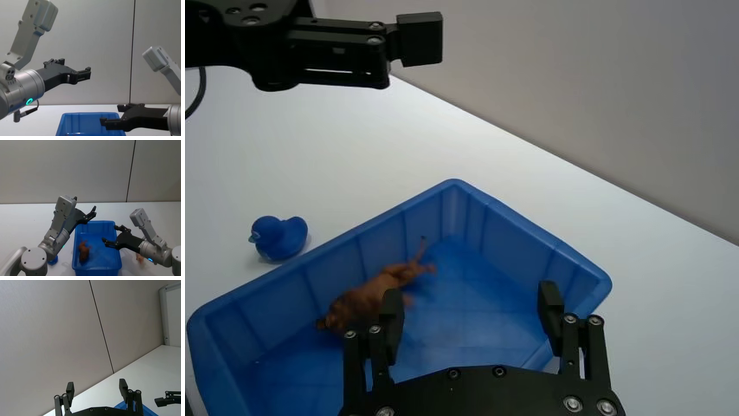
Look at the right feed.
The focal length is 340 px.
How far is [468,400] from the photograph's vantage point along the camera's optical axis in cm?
10.2

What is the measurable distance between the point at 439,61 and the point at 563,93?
39.1 centimetres

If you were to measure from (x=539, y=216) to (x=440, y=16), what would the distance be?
0.31 meters

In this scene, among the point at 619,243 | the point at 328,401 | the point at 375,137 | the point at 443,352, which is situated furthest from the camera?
the point at 375,137

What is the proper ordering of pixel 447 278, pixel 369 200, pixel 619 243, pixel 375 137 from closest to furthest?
pixel 447 278, pixel 619 243, pixel 369 200, pixel 375 137

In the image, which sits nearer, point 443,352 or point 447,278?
point 443,352

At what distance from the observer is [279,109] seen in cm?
59.2

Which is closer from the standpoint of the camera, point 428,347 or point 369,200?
point 428,347

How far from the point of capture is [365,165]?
1.582 feet

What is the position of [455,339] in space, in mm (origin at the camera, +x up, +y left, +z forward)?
(-111, 4, 290)

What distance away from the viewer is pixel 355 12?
2.487 ft

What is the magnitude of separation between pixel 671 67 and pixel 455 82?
359mm

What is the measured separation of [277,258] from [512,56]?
0.43 metres

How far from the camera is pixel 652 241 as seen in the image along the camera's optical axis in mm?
396

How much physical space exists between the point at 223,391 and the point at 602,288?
24.7 centimetres

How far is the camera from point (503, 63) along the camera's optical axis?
0.54 metres

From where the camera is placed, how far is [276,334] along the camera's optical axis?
266 millimetres

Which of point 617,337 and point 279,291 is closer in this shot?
point 279,291

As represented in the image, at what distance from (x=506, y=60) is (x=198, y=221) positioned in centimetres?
47.2

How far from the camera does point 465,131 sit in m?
0.57

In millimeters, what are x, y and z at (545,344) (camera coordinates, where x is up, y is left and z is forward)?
(-86, -54, 215)

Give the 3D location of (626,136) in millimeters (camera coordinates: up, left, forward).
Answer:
(95, -221, 449)

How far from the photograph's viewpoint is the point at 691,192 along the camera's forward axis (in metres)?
0.42
